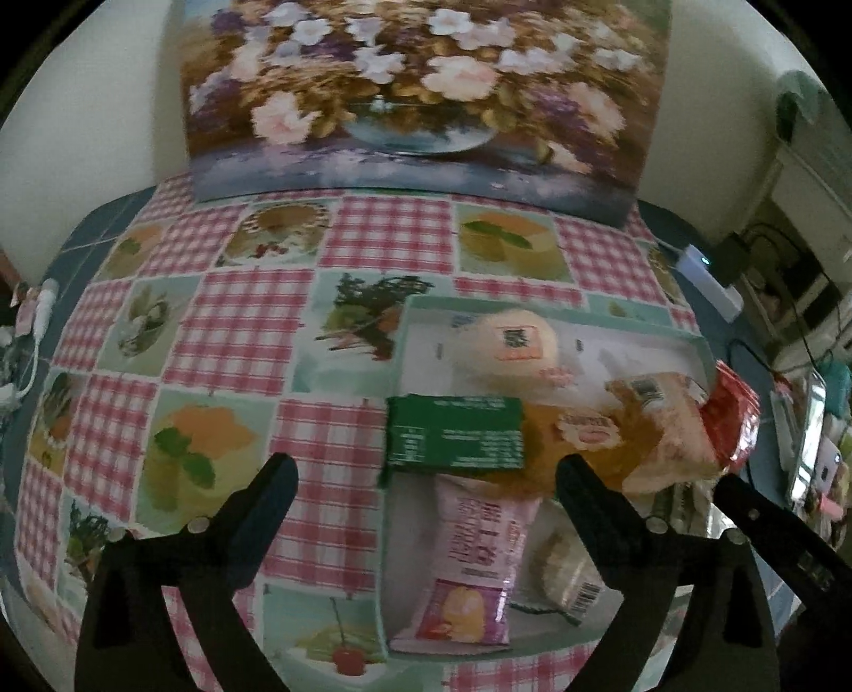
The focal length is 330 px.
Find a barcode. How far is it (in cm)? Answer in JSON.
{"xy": [587, 596], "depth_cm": 14.0}
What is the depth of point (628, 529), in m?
0.06
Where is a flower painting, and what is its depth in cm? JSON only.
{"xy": [531, 101], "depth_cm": 25.6}
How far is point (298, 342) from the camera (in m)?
0.24
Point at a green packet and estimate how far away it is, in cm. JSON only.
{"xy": [436, 433], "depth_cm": 16.4}
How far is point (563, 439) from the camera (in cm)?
16.5
